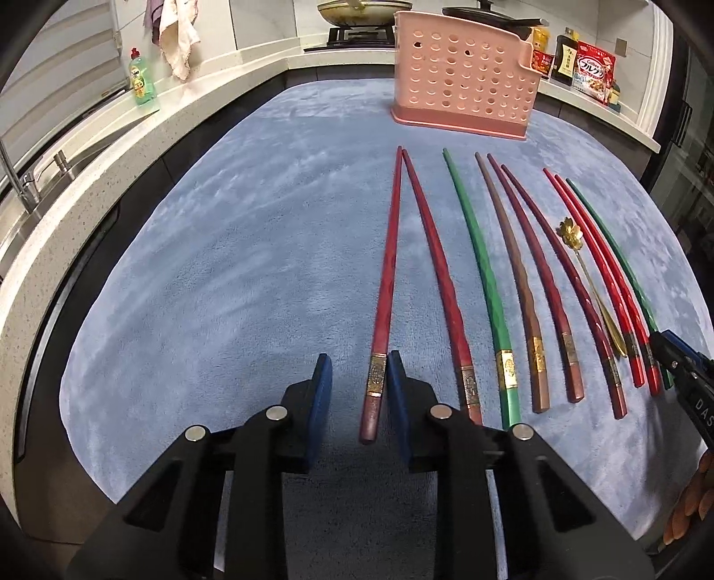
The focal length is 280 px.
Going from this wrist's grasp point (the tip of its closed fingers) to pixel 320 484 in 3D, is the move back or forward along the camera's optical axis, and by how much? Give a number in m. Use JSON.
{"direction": "back", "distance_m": 0.039}

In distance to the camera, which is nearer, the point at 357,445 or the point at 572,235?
the point at 357,445

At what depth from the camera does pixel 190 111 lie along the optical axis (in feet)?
0.901

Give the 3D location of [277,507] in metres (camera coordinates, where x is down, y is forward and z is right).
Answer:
(0.049, 0.045, -0.018)

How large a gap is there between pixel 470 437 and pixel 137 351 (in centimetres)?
17.7

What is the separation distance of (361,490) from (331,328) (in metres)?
0.078

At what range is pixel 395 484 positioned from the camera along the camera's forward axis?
9.1 centimetres

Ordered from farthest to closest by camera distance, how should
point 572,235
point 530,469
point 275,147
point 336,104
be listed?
point 336,104 > point 275,147 > point 572,235 > point 530,469

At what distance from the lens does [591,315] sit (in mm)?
128

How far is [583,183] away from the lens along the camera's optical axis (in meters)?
0.226

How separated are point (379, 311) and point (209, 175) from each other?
0.224 meters

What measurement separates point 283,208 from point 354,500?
18.3 centimetres

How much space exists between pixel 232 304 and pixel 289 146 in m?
0.189

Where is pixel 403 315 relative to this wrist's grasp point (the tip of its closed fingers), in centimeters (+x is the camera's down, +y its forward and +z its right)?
(-2.2, 0.6, 2.3)

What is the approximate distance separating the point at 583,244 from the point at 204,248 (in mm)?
294

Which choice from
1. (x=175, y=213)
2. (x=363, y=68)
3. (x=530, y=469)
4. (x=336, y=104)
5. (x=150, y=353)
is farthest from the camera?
(x=363, y=68)

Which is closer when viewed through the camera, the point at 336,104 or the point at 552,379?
the point at 552,379

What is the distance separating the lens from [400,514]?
0.083 meters

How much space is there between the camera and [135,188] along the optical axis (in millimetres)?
226

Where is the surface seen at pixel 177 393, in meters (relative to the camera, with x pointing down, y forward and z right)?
(0.054, 0.112, -0.093)

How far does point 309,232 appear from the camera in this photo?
171 millimetres

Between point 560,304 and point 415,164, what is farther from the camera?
point 415,164

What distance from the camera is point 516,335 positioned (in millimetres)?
128

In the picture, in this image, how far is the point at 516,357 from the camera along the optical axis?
12.0 cm

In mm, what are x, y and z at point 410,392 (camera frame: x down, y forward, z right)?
(35, 89, 18)

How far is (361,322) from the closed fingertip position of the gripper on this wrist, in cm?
1.9

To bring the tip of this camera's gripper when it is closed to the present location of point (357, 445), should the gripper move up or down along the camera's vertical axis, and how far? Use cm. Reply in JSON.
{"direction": "down", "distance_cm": 3.1}
